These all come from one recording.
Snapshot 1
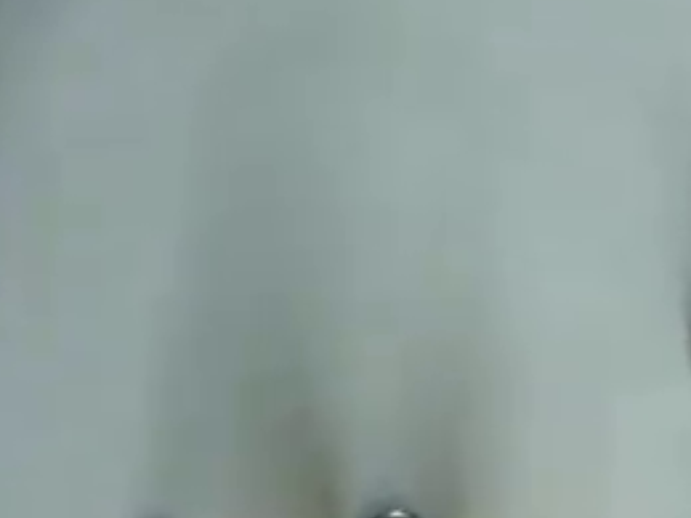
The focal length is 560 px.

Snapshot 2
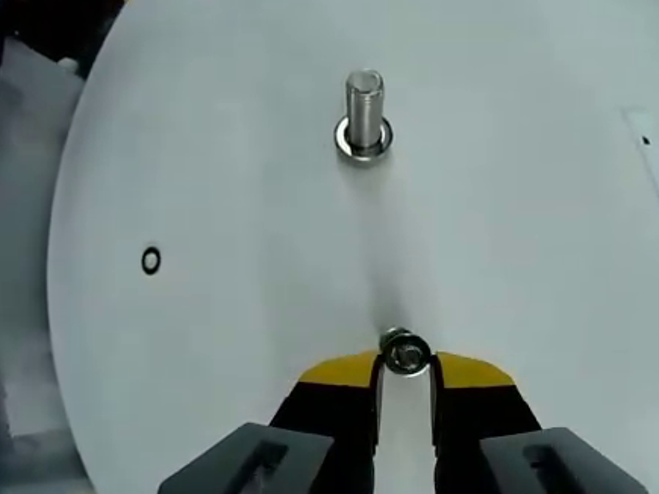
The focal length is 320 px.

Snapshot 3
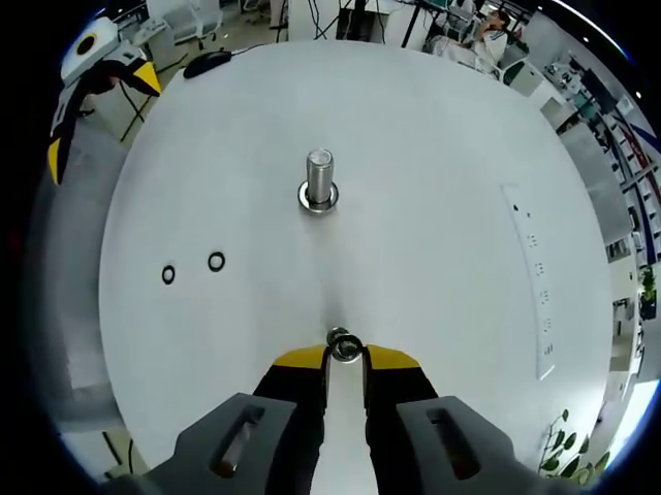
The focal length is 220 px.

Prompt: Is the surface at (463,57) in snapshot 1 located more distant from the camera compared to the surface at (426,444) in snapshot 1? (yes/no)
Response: yes

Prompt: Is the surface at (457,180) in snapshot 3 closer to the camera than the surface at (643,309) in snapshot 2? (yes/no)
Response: no

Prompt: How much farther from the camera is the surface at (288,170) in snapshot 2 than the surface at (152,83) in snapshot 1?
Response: 3.4 cm

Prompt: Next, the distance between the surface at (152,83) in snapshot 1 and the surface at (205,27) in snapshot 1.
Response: approx. 2.7 cm

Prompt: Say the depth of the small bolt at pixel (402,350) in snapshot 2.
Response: approx. 12.3 cm

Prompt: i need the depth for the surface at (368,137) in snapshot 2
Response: approx. 17.1 cm

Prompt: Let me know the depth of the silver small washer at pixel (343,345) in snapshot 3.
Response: approx. 12.0 cm

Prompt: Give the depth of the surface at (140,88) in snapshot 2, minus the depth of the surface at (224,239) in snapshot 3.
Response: 5.8 cm

